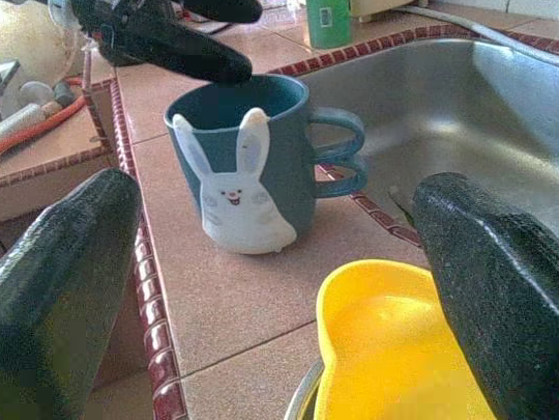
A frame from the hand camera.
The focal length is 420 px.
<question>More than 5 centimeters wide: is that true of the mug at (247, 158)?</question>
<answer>yes</answer>
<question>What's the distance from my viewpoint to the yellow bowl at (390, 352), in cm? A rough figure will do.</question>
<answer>14 centimeters</answer>
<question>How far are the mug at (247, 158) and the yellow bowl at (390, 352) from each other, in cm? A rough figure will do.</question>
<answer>11 centimeters</answer>
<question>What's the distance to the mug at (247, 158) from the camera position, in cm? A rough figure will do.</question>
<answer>21 centimeters</answer>
